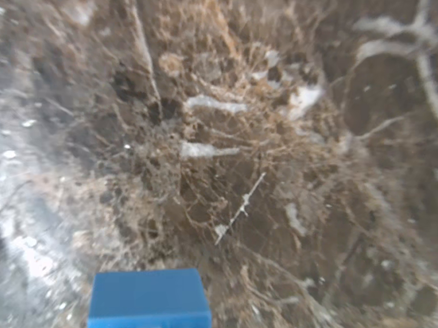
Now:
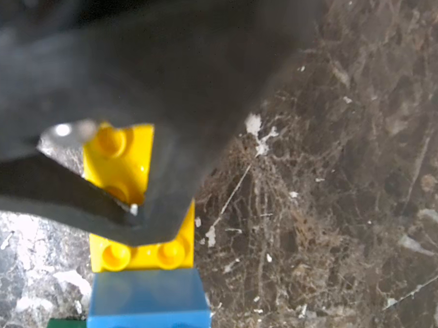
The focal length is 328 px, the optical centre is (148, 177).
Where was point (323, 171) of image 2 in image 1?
[26, 111]
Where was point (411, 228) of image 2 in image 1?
[186, 130]
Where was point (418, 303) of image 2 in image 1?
[258, 218]
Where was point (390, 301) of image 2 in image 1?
[219, 230]
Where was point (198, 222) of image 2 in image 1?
out of view
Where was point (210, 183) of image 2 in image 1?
out of view
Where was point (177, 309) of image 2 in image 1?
moved
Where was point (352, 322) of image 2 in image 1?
hidden
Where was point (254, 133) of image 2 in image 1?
out of view
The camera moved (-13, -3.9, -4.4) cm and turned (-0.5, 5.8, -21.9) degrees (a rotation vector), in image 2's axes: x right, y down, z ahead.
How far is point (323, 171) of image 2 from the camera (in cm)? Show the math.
Match in image 1: (26, 111)
Lens distortion: small
Without the rotation = (26, 111) rotated by (0.5, -5.8, 21.9) degrees = (23, 56)
Parallax in x = 23 − 323 = -300 px
Pixels from centre = 23 − 148 = -125 px
Depth = (focal length × move right − pixels from centre × move ahead) ÷ parallax = (328 × (-13) − (-125) × (-4.4)) ÷ (-300) = (-4264 − 550) ÷ (-300) = -4814 ÷ (-300) = 16.0 cm
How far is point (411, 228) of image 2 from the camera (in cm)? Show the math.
Match in image 1: (186, 130)
Lens distortion: small
Without the rotation = (186, 130) rotated by (0.5, -5.8, 21.9) degrees = (169, 139)
Parallax in x = 169 − 411 = -242 px
Pixels from centre = 169 − 148 = 21 px
Depth = (focal length × move right − pixels from centre × move ahead) ÷ parallax = (328 × (-13) − 21 × (-4.4)) ÷ (-242) = (-4264 − (-92.4)) ÷ (-242) = -4171.6 ÷ (-242) = 17.2 cm
